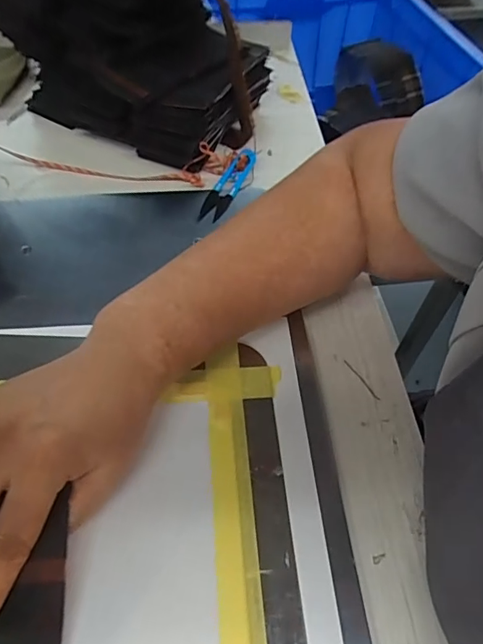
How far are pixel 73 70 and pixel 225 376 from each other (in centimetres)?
37.7

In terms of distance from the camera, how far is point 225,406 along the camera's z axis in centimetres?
32.6

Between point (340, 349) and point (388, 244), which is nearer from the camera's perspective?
point (388, 244)

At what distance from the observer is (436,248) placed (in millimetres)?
288

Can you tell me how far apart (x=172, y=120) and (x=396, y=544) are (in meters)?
0.400

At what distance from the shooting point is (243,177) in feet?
1.579

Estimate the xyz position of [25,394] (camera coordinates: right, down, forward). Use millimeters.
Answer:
(-114, 38, 251)

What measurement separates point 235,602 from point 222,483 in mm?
64

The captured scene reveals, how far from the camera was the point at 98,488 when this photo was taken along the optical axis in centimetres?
26.0

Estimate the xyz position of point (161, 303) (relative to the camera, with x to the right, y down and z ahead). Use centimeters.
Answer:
(-4.8, -1.1, 28.7)

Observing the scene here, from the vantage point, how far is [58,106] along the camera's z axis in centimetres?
51.7

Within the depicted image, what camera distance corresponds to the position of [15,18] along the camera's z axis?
0.477 m

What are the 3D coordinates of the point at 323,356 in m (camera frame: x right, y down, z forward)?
(0.062, 0.026, 0.365)

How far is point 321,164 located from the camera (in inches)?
12.93

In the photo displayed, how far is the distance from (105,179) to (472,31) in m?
1.852

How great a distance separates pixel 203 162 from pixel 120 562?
360 millimetres

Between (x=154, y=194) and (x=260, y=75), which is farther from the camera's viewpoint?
(x=260, y=75)

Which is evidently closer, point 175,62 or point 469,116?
point 469,116

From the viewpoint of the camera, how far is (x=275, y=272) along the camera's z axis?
0.308 metres

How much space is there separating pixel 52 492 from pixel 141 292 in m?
0.123

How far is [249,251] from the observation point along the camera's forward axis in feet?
1.003

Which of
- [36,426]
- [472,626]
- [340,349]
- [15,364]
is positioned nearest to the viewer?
[472,626]

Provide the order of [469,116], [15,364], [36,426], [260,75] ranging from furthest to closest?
[260,75] → [15,364] → [469,116] → [36,426]
